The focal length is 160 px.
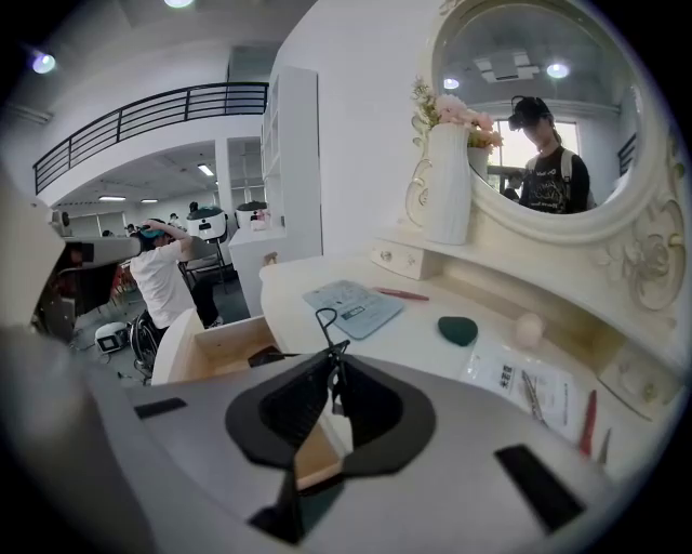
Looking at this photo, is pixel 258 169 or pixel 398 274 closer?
pixel 398 274

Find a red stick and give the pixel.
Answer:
(588, 419)

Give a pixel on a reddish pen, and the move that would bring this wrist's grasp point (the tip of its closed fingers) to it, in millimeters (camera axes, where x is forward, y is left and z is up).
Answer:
[403, 293], offset (172, -123, 23)

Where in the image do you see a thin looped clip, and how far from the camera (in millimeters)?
[325, 322], 228 millimeters

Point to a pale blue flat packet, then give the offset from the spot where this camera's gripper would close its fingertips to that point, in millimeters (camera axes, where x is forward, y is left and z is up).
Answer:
(358, 306), offset (149, -38, 6)

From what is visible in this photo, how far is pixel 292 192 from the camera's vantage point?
89.8cm

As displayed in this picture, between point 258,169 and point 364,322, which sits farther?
point 258,169

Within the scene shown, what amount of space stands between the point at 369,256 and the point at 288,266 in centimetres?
24.9

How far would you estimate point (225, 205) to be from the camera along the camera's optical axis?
232.0 centimetres

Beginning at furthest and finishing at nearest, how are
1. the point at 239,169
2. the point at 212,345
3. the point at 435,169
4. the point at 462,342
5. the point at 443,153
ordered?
the point at 239,169, the point at 212,345, the point at 435,169, the point at 443,153, the point at 462,342

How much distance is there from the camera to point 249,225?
6.751 feet

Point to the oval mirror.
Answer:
(530, 119)

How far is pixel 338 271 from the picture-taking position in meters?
0.405

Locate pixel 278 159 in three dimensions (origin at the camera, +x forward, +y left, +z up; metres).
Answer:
(0.885, 0.388, 0.759)

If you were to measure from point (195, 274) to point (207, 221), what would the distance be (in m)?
0.702

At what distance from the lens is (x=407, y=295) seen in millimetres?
275

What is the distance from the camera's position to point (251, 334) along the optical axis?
1.084 feet

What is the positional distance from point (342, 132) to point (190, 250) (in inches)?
66.86

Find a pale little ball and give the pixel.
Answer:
(527,329)

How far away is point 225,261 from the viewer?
2000mm

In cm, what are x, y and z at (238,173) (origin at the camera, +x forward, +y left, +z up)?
(319.4, 242.1, 250.6)

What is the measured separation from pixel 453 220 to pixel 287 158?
3.109ft

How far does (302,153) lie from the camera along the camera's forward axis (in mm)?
831
